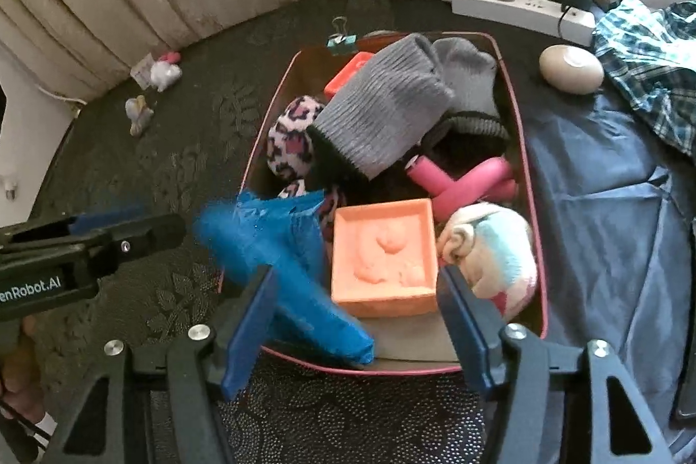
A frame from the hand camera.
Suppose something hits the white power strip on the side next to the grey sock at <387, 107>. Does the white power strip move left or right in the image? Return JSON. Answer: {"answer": "right"}
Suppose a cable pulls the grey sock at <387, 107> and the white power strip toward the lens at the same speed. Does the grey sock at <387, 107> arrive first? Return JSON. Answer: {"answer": "yes"}
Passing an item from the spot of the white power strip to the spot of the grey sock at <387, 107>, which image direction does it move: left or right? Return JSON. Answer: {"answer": "left"}
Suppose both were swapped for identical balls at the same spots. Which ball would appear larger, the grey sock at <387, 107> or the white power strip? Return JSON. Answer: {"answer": "the grey sock"}
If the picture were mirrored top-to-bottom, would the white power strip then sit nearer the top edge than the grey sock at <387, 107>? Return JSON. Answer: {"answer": "no"}
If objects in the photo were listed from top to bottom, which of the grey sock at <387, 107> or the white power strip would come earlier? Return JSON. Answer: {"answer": "the white power strip"}
